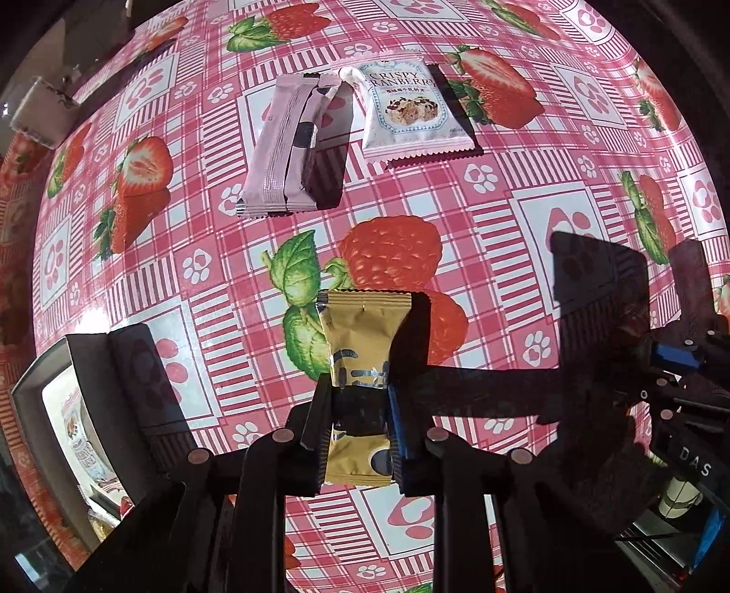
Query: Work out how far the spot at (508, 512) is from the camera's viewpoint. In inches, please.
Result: 1.9 inches
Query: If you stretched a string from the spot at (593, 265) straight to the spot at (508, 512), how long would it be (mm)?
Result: 149 millimeters
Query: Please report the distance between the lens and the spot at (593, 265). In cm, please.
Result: 12.3 centimeters
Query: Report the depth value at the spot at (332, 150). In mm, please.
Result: 128 millimeters
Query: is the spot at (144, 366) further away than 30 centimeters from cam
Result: no
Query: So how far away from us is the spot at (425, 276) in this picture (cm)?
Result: 12.6 centimeters
